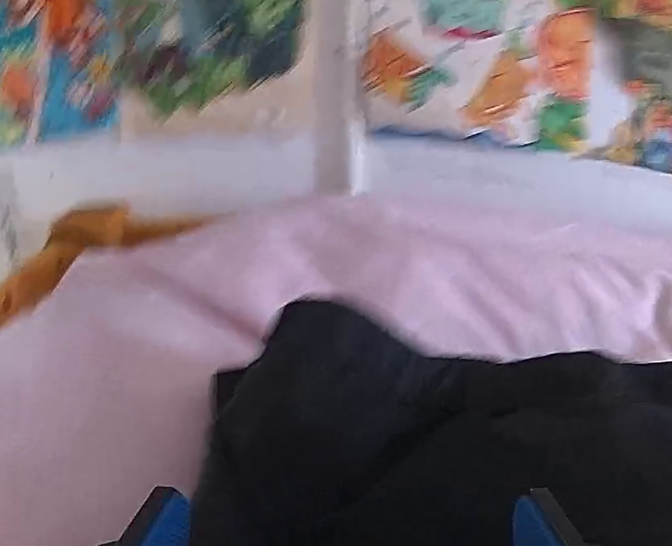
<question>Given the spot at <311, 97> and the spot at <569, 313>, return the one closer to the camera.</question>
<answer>The spot at <569, 313></answer>
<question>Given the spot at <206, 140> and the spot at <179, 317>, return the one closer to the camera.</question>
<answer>The spot at <179, 317></answer>
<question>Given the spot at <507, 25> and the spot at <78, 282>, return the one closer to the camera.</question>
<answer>The spot at <78, 282></answer>
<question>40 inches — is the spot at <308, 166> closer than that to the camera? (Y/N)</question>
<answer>Y</answer>
